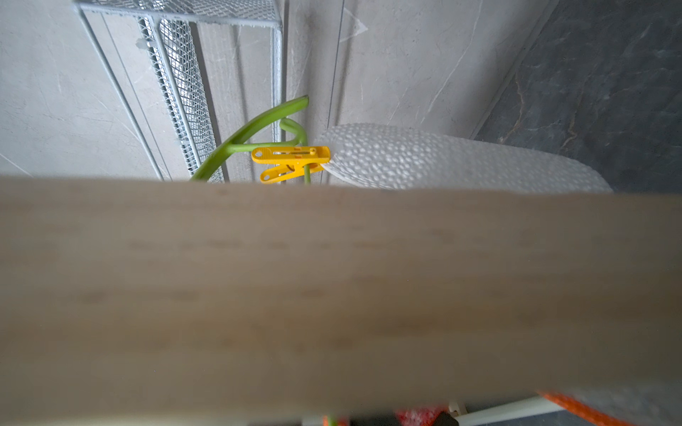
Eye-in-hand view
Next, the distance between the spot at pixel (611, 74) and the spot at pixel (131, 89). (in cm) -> 50.3 centimetres
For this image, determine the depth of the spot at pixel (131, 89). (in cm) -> 29.9 centimetres
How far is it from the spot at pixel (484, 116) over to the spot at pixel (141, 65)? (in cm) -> 45.1 centimetres
